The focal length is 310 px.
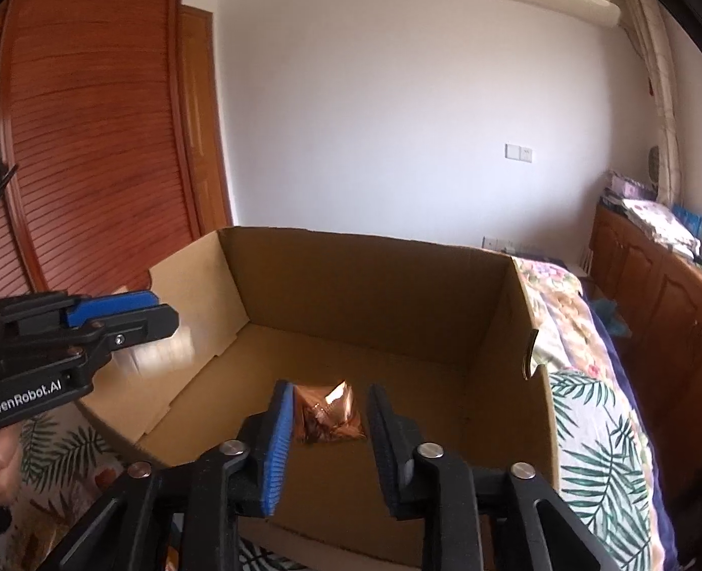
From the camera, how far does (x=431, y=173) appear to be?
5.474 feet

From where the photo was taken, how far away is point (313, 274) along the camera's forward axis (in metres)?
0.31

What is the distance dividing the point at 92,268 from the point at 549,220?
2156 mm

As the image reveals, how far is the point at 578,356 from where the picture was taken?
626 millimetres

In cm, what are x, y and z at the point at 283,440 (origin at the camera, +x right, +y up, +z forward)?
(-1.9, -4.5, 8.1)

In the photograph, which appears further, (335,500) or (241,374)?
(241,374)

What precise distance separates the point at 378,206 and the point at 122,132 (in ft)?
4.73

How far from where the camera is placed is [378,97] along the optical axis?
1.52 metres

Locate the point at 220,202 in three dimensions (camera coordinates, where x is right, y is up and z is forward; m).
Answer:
(-0.854, 0.563, 1.889)

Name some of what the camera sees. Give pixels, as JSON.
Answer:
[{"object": "floral bedspread", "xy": [591, 429]}, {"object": "copper foil snack", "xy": [330, 413]}]

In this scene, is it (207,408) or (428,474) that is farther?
(207,408)

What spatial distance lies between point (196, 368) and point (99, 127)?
2.798 feet

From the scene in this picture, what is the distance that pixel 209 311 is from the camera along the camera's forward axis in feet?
1.03

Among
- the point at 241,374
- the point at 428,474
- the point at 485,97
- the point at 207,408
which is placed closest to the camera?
the point at 428,474

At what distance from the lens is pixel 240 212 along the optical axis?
2085 millimetres

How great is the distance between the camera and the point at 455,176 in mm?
1640

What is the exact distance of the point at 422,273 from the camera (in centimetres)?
27.1

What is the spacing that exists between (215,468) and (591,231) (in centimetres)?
212.7
